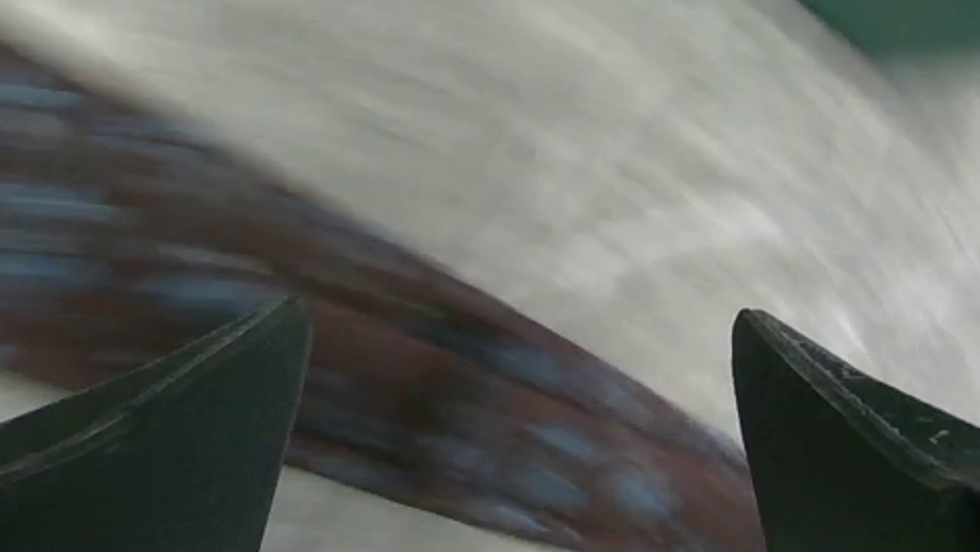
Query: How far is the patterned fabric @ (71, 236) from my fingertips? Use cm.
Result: The gap from the gripper tips to the patterned fabric is around 11.1 centimeters.
